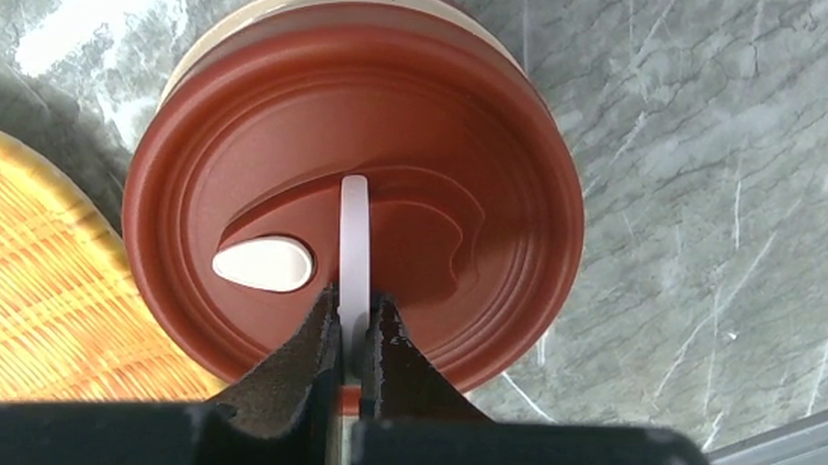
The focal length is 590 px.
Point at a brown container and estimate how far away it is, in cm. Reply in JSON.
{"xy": [376, 83], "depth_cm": 12.6}
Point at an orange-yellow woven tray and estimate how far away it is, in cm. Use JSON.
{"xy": [23, 307], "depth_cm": 23.9}
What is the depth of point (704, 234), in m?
0.232
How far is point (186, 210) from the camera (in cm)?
14.3
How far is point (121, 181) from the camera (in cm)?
21.9
